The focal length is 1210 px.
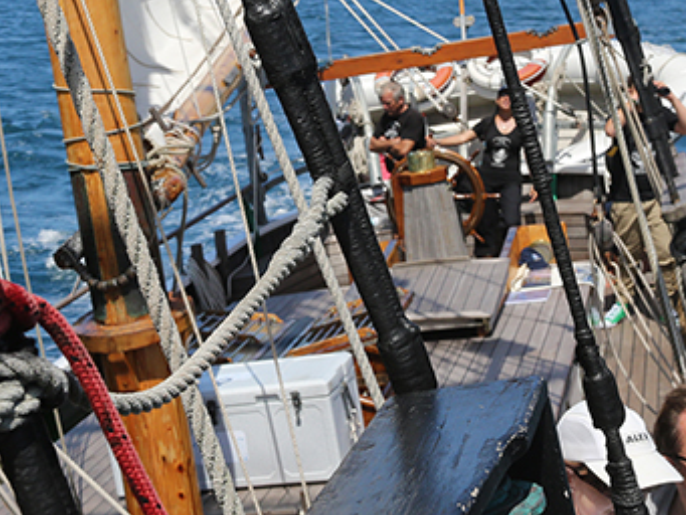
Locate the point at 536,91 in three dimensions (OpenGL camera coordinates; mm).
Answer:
(1899, 1640, -12158)

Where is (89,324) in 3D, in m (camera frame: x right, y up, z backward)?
(-0.80, -0.21, -3.77)

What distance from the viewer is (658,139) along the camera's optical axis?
269 inches

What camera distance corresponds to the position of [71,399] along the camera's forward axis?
1.63 meters

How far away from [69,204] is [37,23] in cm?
2880

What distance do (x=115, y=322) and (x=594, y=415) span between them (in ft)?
5.44

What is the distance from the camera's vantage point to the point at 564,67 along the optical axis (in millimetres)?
12926

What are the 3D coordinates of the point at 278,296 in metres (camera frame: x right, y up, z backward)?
(-0.39, -0.24, -7.28)

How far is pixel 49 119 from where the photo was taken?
2707 centimetres

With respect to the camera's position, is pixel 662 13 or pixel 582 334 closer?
pixel 582 334

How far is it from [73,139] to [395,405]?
1996 mm

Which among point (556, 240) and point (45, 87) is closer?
point (556, 240)

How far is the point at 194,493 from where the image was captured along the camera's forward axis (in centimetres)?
385

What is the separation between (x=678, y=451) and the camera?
9.93 feet

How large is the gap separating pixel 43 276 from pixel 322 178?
14691 millimetres

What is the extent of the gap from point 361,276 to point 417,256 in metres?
5.81

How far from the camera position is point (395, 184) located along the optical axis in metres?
7.90

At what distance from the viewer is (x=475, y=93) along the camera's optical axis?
14.4 meters

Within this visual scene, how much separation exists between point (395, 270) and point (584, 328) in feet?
15.9

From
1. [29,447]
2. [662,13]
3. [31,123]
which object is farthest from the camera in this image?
[662,13]

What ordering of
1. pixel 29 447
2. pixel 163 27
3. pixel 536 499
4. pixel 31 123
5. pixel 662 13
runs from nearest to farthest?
pixel 29 447 → pixel 536 499 → pixel 163 27 → pixel 31 123 → pixel 662 13

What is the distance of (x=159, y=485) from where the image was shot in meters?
3.81

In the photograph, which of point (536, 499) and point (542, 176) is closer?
point (536, 499)
